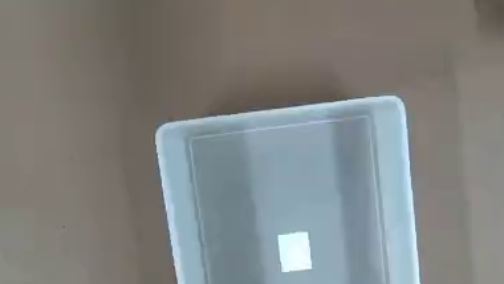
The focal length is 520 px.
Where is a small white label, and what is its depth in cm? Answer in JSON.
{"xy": [296, 259], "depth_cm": 60.5}
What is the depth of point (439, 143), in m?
0.587
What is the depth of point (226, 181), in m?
0.595
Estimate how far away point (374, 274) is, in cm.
60.6
